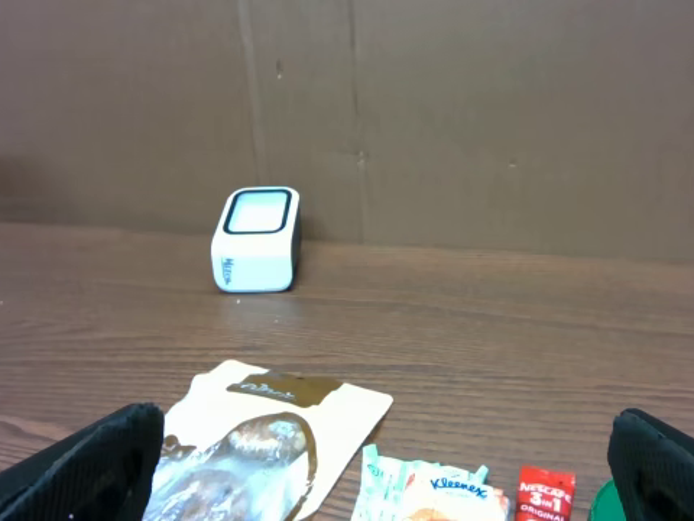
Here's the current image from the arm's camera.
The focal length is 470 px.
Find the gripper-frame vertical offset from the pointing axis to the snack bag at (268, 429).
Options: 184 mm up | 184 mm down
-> 184 mm down
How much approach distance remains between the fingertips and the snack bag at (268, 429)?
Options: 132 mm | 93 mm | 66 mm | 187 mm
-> 187 mm
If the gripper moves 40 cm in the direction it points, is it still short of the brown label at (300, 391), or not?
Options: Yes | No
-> No
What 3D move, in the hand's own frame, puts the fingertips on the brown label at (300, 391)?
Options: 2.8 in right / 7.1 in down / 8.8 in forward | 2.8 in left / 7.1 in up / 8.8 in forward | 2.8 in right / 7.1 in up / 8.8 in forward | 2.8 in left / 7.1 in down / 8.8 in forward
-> 2.8 in left / 7.1 in down / 8.8 in forward
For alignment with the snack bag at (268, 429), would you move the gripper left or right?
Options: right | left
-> left
